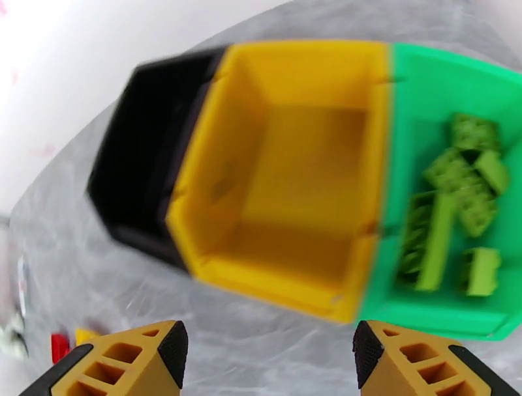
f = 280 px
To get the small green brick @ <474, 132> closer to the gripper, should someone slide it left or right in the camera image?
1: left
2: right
1
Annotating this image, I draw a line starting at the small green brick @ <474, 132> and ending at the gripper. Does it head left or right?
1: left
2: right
1
